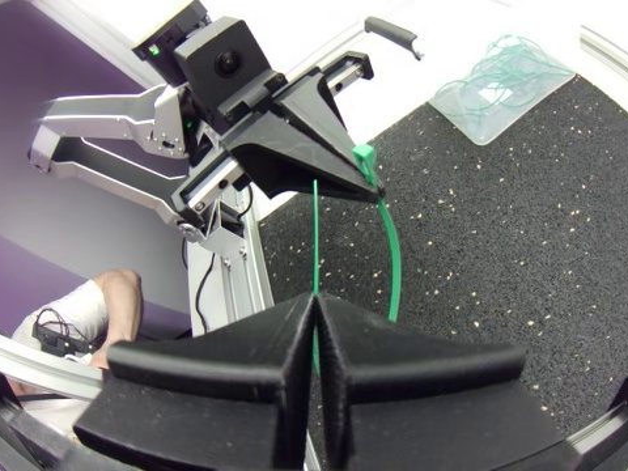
Depth estimate for the point at [72, 190], please. Reply in plain English.

Roughly 122.4 cm from the viewpoint.

how much deeper in the frame is the point at [342, 16] than the point at [539, 321]
Reply in plain English.

Estimated 37.4 cm.

Which sits in front relative to the camera, the point at [198, 223] or the point at [427, 16]? Reply in plain English.

That's the point at [198, 223].

is the point at [251, 85] further away than 8 cm from cam
Write 1 for yes and 0 for no.

1

What's the depth of the point at [343, 73] in this frame? Reply in plain English.

About 18.1 cm.

What's the as-the-crow-flies distance from the point at [251, 85] to the point at [427, 16]? Reply in plain English.

~62.6 cm

